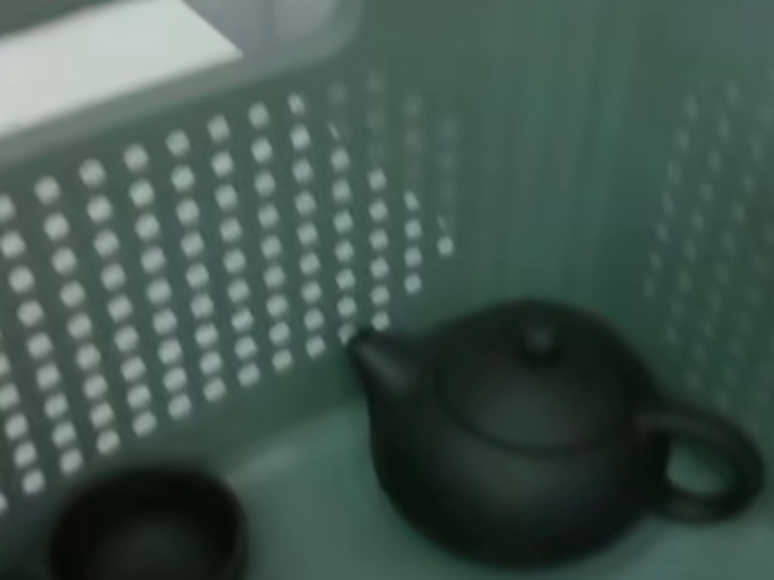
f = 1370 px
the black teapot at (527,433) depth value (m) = 0.352
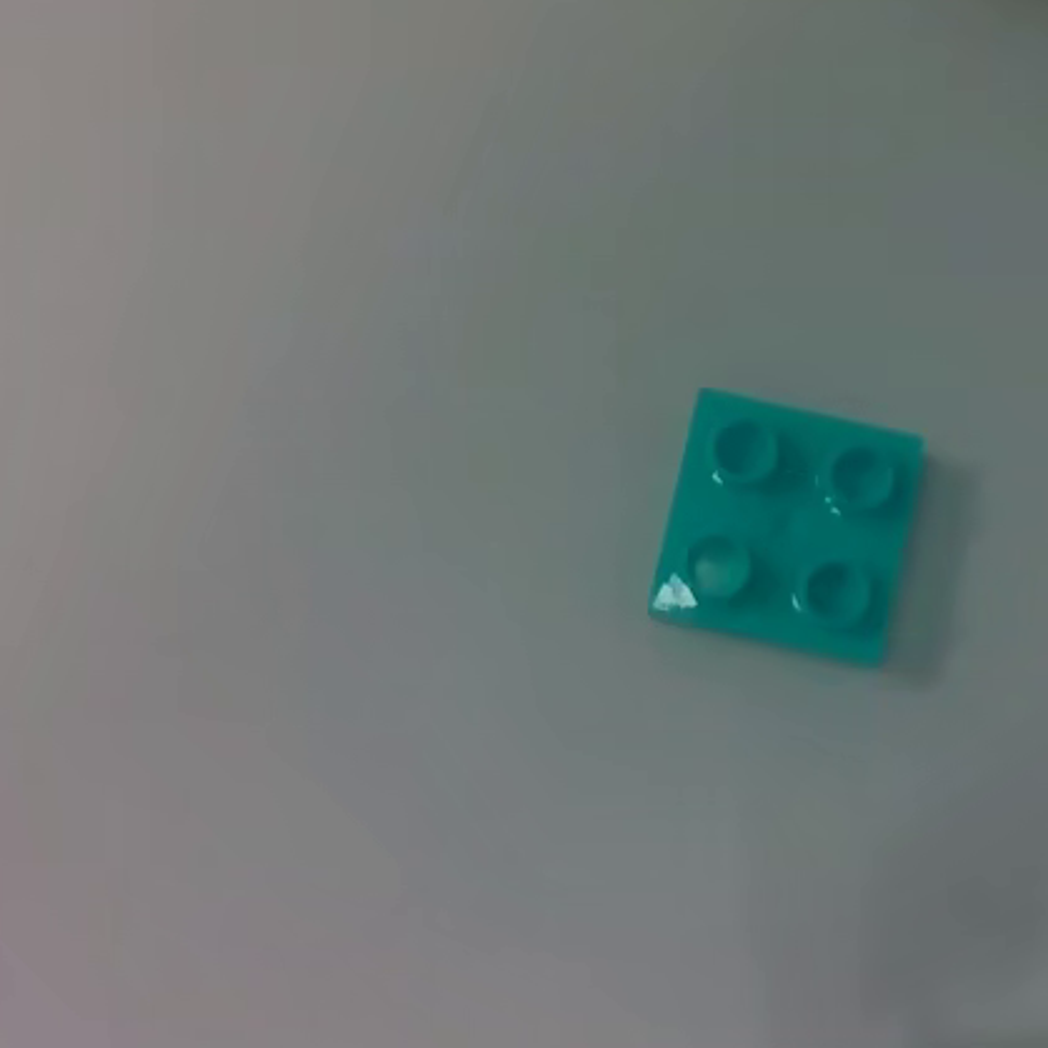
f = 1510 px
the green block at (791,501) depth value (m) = 0.205
